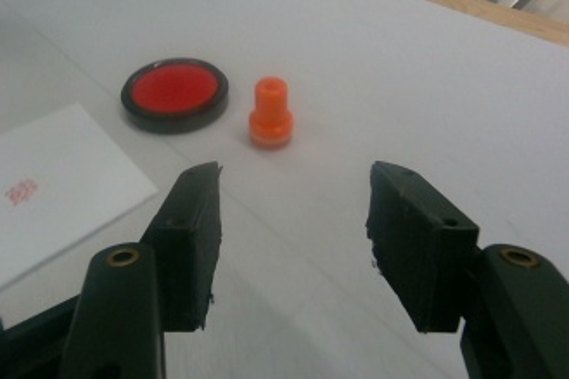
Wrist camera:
The physical width of the orange bead comes out to 2 centimeters.
The span of the orange bead along its longest direction is 4 centimeters.
The distance from the camera to the orange bead comes out to 21 centimeters.
